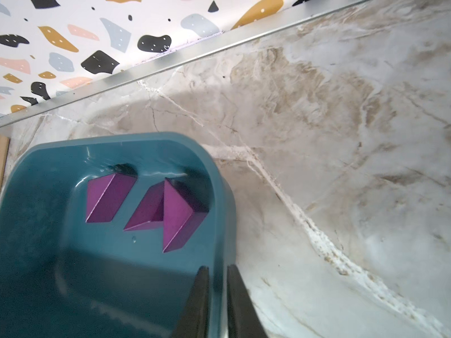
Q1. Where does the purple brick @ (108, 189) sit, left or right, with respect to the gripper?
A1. left

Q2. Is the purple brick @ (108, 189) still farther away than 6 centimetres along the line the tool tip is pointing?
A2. yes

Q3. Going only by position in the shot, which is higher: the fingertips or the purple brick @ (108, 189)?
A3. the purple brick @ (108, 189)

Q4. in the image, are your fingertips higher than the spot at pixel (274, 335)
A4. yes

